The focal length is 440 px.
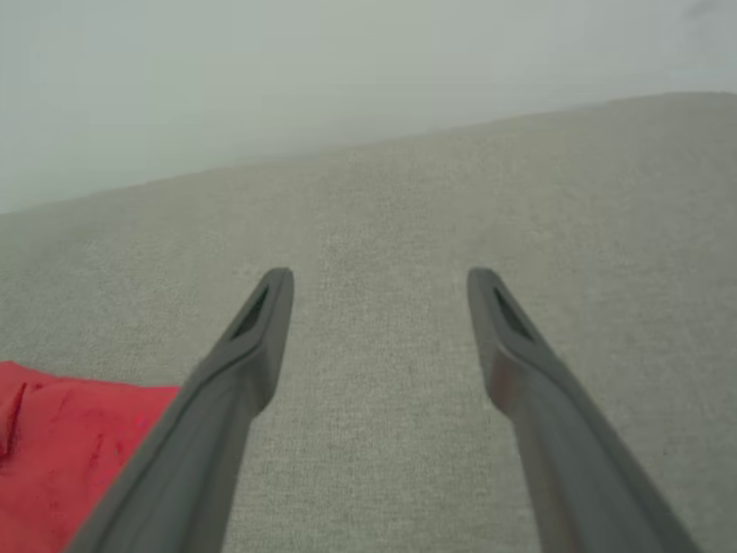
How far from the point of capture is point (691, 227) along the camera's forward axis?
0.932 ft

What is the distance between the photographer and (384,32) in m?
0.547

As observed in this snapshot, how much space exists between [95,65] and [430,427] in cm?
67.1

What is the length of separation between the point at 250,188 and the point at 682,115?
418 millimetres

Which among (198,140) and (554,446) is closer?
(554,446)

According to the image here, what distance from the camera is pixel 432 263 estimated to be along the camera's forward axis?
1.008ft

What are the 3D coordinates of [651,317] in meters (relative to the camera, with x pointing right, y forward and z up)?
(0.160, 0.246, -0.023)

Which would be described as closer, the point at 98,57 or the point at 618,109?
the point at 618,109

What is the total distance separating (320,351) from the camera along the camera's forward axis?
0.908 ft

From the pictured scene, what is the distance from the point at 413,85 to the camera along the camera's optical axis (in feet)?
1.943

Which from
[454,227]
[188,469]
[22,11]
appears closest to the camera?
[188,469]

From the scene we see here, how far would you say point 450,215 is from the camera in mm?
341

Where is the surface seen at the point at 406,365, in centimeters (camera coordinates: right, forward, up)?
(2.2, 25.8, -5.2)

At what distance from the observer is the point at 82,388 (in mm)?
275

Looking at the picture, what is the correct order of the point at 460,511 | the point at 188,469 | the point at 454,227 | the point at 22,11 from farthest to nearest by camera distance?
the point at 22,11 > the point at 454,227 > the point at 460,511 > the point at 188,469

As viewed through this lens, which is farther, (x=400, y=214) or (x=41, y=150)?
(x=41, y=150)

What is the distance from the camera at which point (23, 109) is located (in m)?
0.661

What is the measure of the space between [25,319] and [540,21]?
634 mm

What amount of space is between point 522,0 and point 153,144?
0.569m

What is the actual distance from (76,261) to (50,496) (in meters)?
0.250

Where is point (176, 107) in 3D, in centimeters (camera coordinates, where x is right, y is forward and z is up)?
(-28.3, 63.9, 25.0)

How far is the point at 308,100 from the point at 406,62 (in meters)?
0.148

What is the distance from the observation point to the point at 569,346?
245 millimetres
